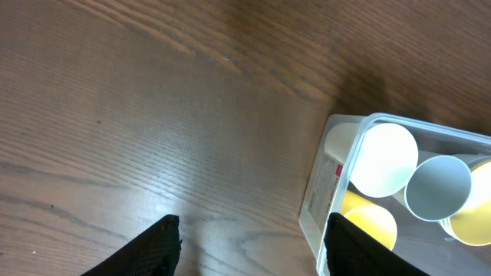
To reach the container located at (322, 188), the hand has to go right.
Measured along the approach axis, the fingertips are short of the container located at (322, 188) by 16.8 cm.
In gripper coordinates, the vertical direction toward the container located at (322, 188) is down.
